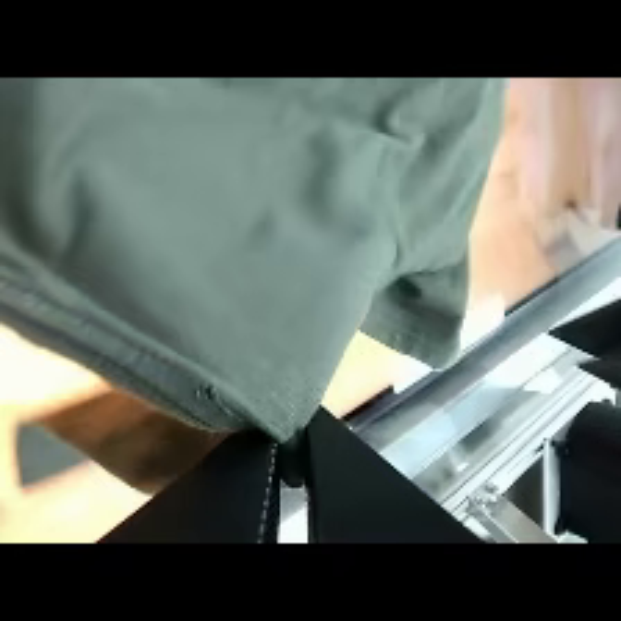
Query: Depth check: which is nearer the camera, the point at (29, 439) or the point at (572, 214)?
Result: The point at (29, 439).
Query: does the point at (533, 317) sit closer to the lens than the point at (95, 464) does
True or false?
Result: False.
Query: Judge whether the point at (525, 420) lies more than 1000 mm away from the camera. True or false?
Result: False.
Query: For this image, determine the depth of the point at (566, 306). (in millimetres)
Result: 663 mm.
Query: Please report the distance between the lens and the point at (544, 406). (in millimetres)
Result: 664 mm.
